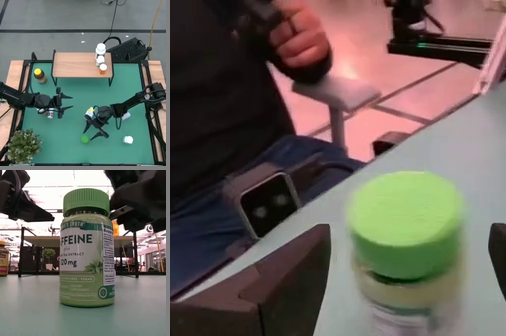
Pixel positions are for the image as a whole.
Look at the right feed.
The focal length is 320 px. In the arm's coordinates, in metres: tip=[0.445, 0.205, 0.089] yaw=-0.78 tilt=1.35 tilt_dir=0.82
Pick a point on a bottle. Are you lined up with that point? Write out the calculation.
Bottle: pixel (405, 260)
Spot straight below the gripper: (408, 234)
Gap right in the picture ≈ -0.001 m
Gap up in the picture ≈ -0.007 m
Picture right, in the arm's axes = (cos(yaw), sin(yaw)) = (cos(-0.78), sin(-0.78)) = (0.711, -0.703)
Picture up, in the arm's axes = (-sin(yaw), cos(yaw)) = (0.703, 0.711)
Move = gap right × picture right + gap up × picture up = -0.001 × (0.711, -0.703) + (-0.007) × (0.703, 0.711) = (-0.006, -0.004) m
New position = tip + move = (0.445, 0.205) + (-0.006, -0.004) = (0.439, 0.201) m
Distance to move = √((-0.006)² + (-0.004)²) = 0.007 m
Lined up (within 0.02 m)? 0.007 < 0.02, so yes
